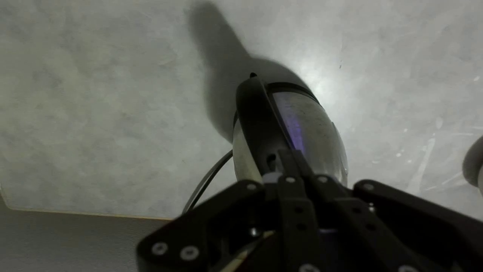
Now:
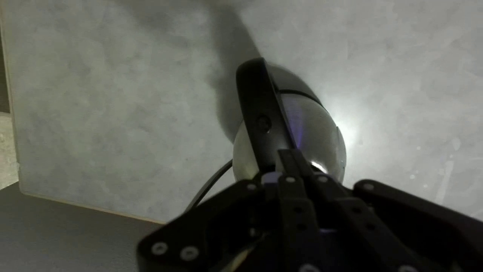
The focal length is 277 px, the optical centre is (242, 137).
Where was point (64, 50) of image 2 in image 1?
[25, 61]
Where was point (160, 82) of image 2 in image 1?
[144, 88]
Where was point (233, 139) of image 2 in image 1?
[229, 139]
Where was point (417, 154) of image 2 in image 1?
[404, 135]
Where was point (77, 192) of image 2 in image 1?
[72, 202]
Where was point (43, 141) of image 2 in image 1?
[22, 158]
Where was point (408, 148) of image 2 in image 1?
[396, 130]
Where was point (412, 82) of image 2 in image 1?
[402, 70]
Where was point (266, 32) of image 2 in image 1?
[256, 28]
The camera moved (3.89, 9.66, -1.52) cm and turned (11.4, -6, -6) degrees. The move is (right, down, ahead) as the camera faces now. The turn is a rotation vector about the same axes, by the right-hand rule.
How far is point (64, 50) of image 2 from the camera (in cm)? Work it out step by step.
Same point in image 1: (25, 61)
Lens distortion: small
Corrected for the turn = (25, 61) rotated by (-11.4, 6, 6) degrees = (81, 103)
Shift in y = 103 - 50 = 53 px
Pixels from centre = 103 - 137 = -34 px
Depth = (focal length · move down - pixels from centre · move ahead) / shift = (277 · 9.66 - (-34) · (-1.52)) / 53 = (2675.82 - 51.68) / 53 = 2624.14 / 53 = 49.5 cm
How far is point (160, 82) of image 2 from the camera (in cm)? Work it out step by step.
Same point in image 1: (144, 88)
Lens distortion: small
Corrected for the turn = (144, 88) rotated by (-11.4, 6, 6) degrees = (180, 136)
Shift in y = 136 - 82 = 54 px
Pixels from centre = 136 - 137 = -1 px
Depth = (focal length · move down - pixels from centre · move ahead) / shift = (277 · 9.66 - (-1) · (-1.52)) / 54 = (2675.82 - 1.52) / 54 = 2674.3 / 54 = 49.5 cm
